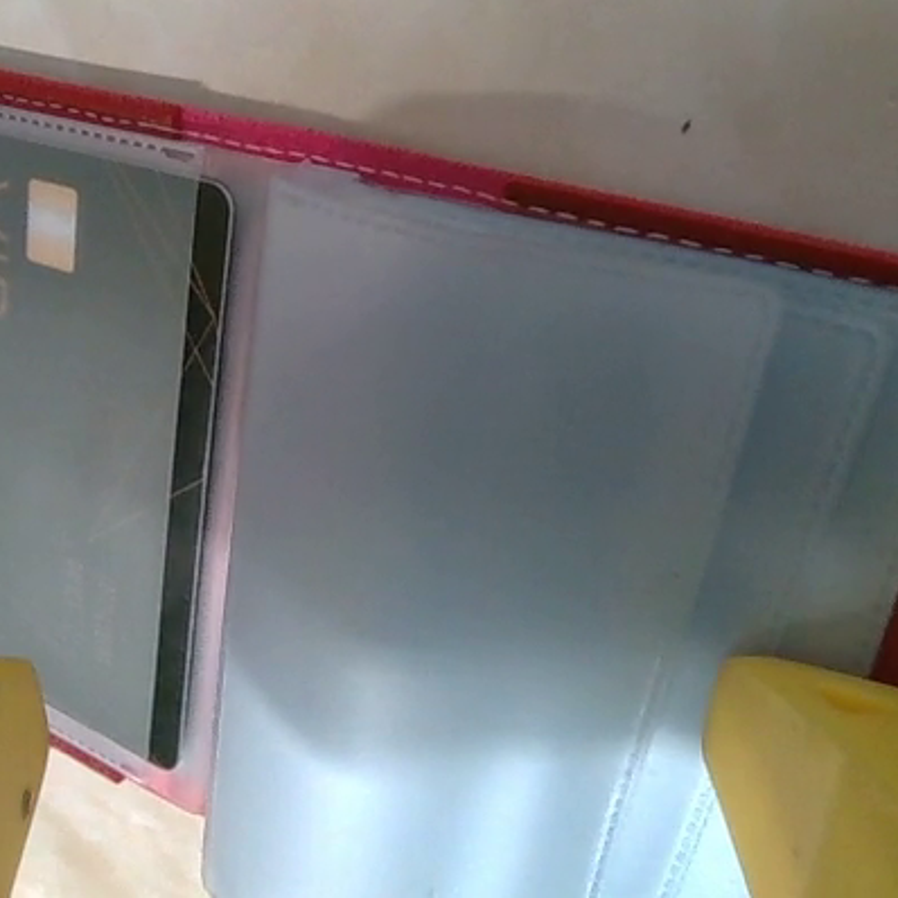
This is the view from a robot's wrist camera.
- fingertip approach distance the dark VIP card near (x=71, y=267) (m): 0.043
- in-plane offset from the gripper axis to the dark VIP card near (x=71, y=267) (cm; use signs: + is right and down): -4.1, -3.3
